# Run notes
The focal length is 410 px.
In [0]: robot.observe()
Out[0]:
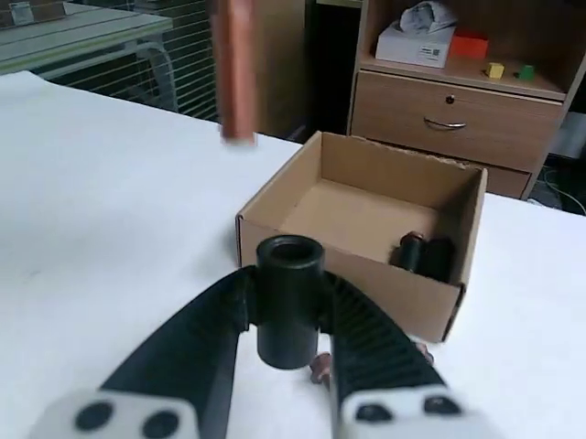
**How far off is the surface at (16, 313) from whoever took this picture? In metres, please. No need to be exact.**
0.26

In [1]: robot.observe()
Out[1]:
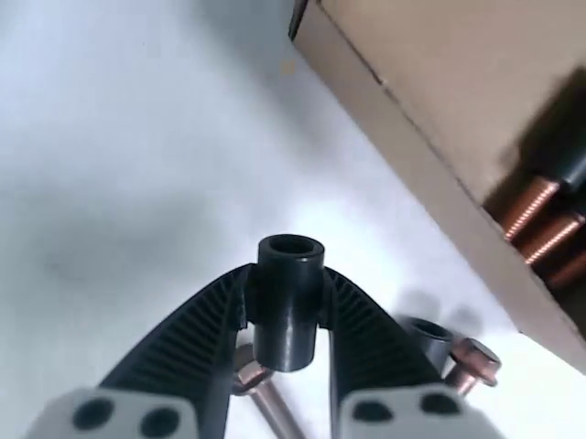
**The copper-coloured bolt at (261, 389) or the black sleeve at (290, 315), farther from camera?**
copper-coloured bolt

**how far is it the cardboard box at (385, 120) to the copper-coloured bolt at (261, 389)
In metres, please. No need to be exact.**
0.11

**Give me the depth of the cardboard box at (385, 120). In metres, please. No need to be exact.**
0.12

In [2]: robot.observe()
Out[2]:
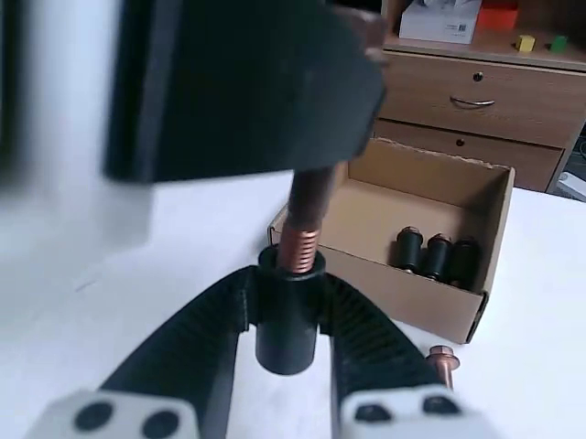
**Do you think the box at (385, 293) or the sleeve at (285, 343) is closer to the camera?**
sleeve

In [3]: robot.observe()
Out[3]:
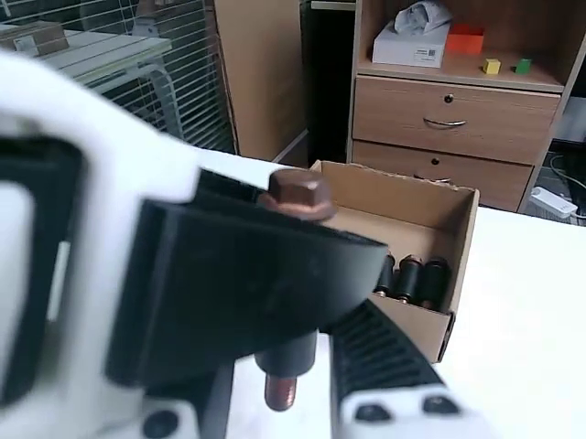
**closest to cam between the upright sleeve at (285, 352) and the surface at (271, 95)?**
upright sleeve at (285, 352)

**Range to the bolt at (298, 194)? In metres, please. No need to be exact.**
0.10

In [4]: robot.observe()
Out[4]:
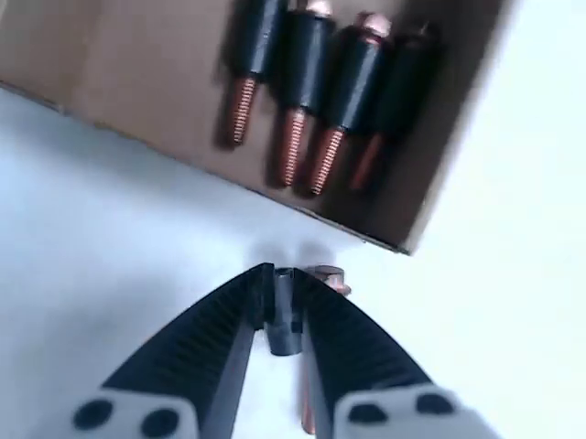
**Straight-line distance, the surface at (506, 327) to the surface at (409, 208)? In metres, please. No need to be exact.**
0.09

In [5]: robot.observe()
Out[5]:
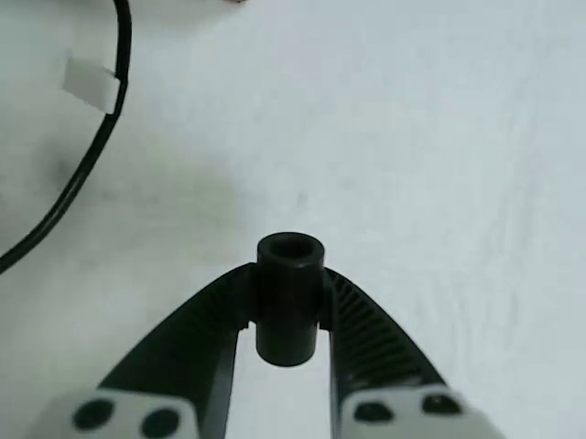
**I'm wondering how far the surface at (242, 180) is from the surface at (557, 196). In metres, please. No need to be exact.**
0.14

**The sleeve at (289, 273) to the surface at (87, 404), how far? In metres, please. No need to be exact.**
0.06

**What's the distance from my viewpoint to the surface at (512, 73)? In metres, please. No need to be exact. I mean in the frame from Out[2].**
0.99

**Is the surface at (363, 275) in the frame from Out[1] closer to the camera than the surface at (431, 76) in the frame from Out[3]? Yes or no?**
Yes.

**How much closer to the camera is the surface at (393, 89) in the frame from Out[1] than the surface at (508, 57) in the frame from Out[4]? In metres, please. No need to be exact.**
0.04

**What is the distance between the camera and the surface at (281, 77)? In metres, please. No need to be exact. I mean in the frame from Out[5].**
0.18

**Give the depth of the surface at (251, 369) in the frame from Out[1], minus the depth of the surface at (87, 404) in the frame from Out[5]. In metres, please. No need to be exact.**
0.08

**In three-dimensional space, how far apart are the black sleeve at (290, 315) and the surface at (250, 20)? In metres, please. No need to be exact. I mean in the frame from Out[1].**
0.10

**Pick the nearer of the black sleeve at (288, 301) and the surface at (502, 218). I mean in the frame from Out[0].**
black sleeve at (288, 301)

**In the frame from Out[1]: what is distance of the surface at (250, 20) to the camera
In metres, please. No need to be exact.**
0.14

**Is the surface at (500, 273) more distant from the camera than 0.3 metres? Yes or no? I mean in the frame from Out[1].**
No.

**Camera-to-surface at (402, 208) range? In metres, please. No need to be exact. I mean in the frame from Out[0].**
0.38

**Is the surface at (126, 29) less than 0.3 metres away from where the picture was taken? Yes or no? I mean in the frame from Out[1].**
Yes.

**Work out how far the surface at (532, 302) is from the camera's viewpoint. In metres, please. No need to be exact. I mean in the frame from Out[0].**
0.30

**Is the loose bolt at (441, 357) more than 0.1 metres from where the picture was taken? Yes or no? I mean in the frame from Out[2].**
Yes.

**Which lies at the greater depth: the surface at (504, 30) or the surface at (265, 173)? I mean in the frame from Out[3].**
surface at (504, 30)

